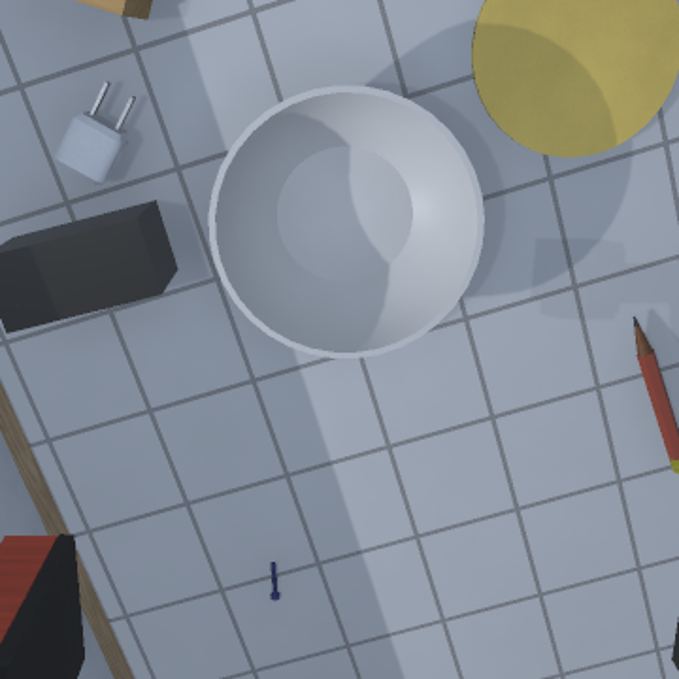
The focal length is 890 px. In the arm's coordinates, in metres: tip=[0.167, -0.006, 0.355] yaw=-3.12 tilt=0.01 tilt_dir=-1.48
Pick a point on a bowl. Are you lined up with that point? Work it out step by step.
Bowl: at (346, 221)
Going straight down, the gripper lands at: (340, 219)
Error right in the picture ≈ 0.003 m
Error up in the picture ≈ -0.001 m
Picture right, in the arm's axes = (cos(yaw), sin(yaw)) = (cos(-3.12), sin(-3.12)) = (-1.000, -0.022)
Picture up, in the arm's axes = (-sin(yaw), cos(yaw)) = (0.022, -1.000)
Move = error right × picture right + error up × picture up = 0.003 × (-1.000, -0.022) + (-0.001) × (0.022, -1.000) = (-0.003, 0.001) m
Target = tip + move = (0.167, -0.006) + (-0.003, 0.001) = (0.164, -0.005) m
Distance to move = √((-0.003)² + 0.001²) = 0.003 m
Lined up (within 0.02 m)? 0.003 < 0.02, so yes
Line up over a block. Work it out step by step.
Block: at (80, 266)
Going straight down, the gripper lands at: (340, 219)
Error right in the picture ≈ -0.115 m
Error up in the picture ≈ -0.016 m
Picture right, in the arm's axes = (cos(yaw), sin(yaw)) = (cos(-3.12), sin(-3.12)) = (-1.000, -0.022)
Picture up, in the arm's axes = (-sin(yaw), cos(yaw)) = (0.022, -1.000)
Move = error right × picture right + error up × picture up = -0.115 × (-1.000, -0.022) + (-0.016) × (0.022, -1.000) = (0.115, 0.019) m
Target = tip + move = (0.167, -0.006) + (0.115, 0.019) = (0.282, 0.013) m
Distance to move = √(0.115² + 0.019²) = 0.117 m
Already lined up (within 0.02 m)? 0.117 ≥ 0.02, so no
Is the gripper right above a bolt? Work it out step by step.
Bolt: at (274, 583)
Going straight down, the gripper lands at: (340, 219)
Error right in the picture ≈ -0.032 m
Error up in the picture ≈ -0.204 m
Picture right, in the arm's axes = (cos(yaw), sin(yaw)) = (cos(-3.12), sin(-3.12)) = (-1.000, -0.022)
Picture up, in the arm's axes = (-sin(yaw), cos(yaw)) = (0.022, -1.000)
Move = error right × picture right + error up × picture up = -0.032 × (-1.000, -0.022) + (-0.204) × (0.022, -1.000) = (0.028, 0.205) m
Target = tip + move = (0.167, -0.006) + (0.028, 0.205) = (0.195, 0.199) m
Distance to move = √(0.028² + 0.205²) = 0.207 m
Lined up (within 0.02 m)? 0.207 ≥ 0.02, so no
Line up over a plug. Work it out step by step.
Plug: at (93, 144)
Going straight down, the gripper lands at: (340, 219)
Error right in the picture ≈ -0.112 m
Error up in the picture ≈ 0.035 m
Picture right, in the arm's axes = (cos(yaw), sin(yaw)) = (cos(-3.12), sin(-3.12)) = (-1.000, -0.022)
Picture up, in the arm's axes = (-sin(yaw), cos(yaw)) = (0.022, -1.000)
Move = error right × picture right + error up × picture up = -0.112 × (-1.000, -0.022) + 0.035 × (0.022, -1.000) = (0.113, -0.033) m
Target = tip + move = (0.167, -0.006) + (0.113, -0.033) = (0.280, -0.039) m
Distance to move = √(0.113² + (-0.033)²) = 0.118 m
Already lined up (within 0.02 m)? 0.118 ≥ 0.02, so no
